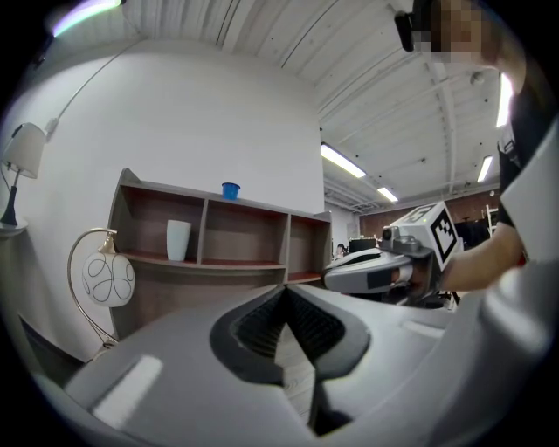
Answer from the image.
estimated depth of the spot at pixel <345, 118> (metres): 1.46
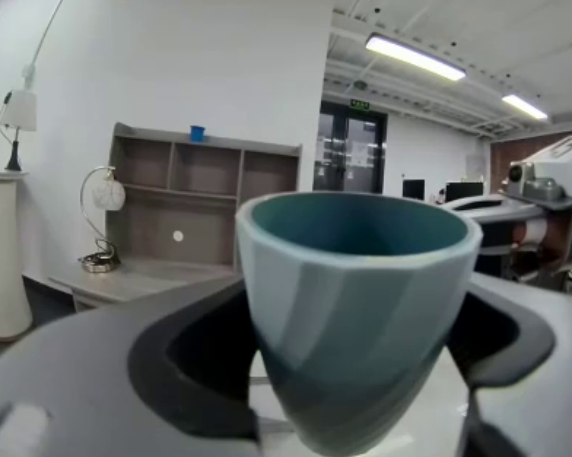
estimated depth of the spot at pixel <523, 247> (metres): 0.11
